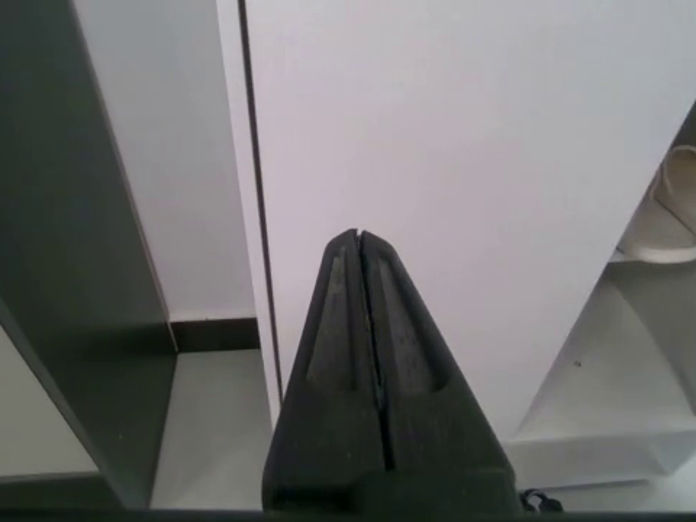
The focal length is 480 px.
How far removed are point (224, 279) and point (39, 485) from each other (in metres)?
0.353

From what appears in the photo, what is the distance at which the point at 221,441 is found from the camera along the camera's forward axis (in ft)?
2.336

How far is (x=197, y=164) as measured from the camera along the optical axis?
604mm

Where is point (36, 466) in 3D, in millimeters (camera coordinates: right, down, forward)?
(-332, 218, 484)

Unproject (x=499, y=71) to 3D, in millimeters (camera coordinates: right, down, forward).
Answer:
(80, -101, 262)

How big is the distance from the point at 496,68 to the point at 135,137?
46.2 cm

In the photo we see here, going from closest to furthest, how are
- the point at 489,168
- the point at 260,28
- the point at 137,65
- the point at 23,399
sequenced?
the point at 260,28 < the point at 489,168 < the point at 23,399 < the point at 137,65

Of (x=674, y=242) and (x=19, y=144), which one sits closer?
(x=19, y=144)

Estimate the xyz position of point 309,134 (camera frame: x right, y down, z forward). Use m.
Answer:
(-0.022, -0.070, 0.268)

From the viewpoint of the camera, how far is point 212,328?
2.619ft

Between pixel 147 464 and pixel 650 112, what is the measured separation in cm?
67.2

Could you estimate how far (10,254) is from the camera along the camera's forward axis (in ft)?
1.148

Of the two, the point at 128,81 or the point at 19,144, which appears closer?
the point at 19,144

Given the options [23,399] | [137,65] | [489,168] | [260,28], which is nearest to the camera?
[260,28]

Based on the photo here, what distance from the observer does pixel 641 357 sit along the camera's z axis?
66.7cm

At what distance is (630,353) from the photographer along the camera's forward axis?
0.670m

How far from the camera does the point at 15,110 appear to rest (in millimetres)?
364

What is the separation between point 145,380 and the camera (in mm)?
638

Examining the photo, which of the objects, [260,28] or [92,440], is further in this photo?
[92,440]

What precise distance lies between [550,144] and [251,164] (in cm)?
18.0

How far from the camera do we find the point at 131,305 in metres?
0.602

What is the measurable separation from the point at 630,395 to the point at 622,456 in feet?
0.332

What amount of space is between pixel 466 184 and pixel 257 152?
132mm
